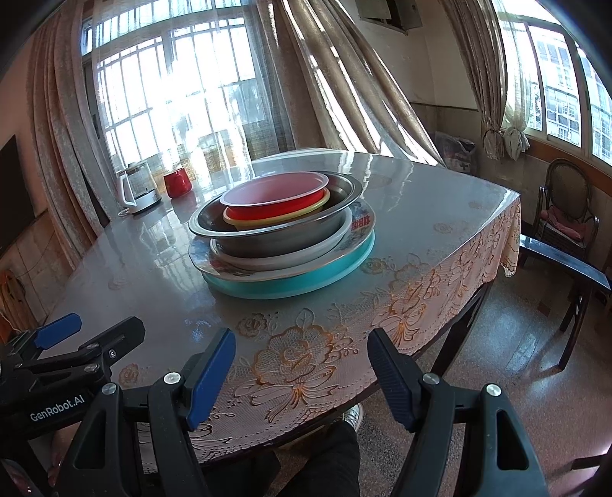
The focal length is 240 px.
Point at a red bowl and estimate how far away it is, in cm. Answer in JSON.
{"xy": [256, 213], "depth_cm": 19.7}
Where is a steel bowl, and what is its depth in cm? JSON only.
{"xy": [300, 233], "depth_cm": 18.6}
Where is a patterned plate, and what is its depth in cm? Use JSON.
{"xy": [205, 259], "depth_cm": 21.1}
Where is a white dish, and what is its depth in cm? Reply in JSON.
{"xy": [298, 257], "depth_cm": 18.7}
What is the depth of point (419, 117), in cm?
170.0
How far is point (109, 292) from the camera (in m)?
0.27
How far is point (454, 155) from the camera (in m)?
1.61
